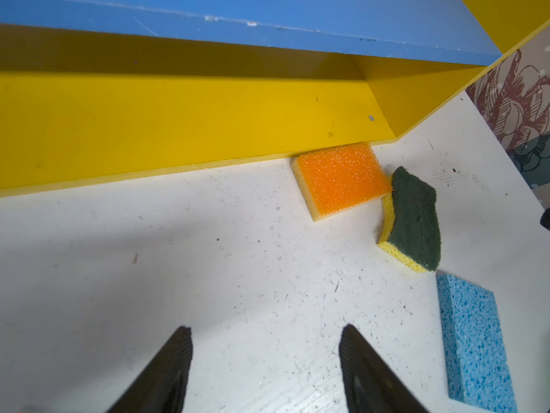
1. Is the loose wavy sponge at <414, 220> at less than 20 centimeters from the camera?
No
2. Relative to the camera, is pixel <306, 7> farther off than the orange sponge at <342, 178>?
No
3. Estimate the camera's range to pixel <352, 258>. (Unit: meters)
It's about 0.270 meters away.
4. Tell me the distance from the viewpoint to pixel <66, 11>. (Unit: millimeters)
About 88 millimeters from the camera.
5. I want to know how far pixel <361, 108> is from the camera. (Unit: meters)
Close to 0.353 meters.
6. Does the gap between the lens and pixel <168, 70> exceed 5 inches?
Yes
